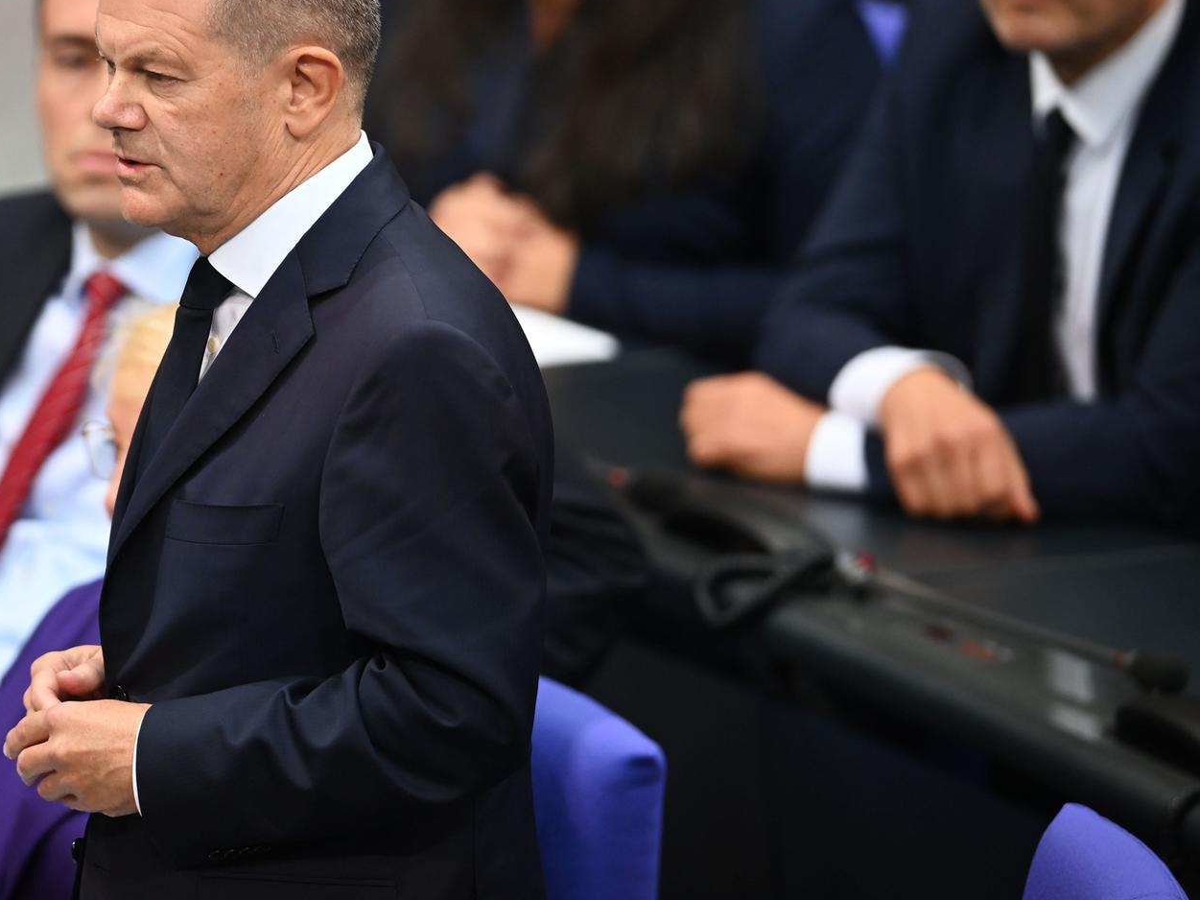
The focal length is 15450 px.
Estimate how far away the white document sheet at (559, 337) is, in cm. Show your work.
Endpoints: (515, 314), (620, 344)
True span ≈ 9.7 cm
Apparent span = √((620 − 515)² + (344 − 314)²) = 109 px
Distance = focal length × true span ÷ apparent span = 15450 × 9.7 ÷ 109 = 1374.9 cm
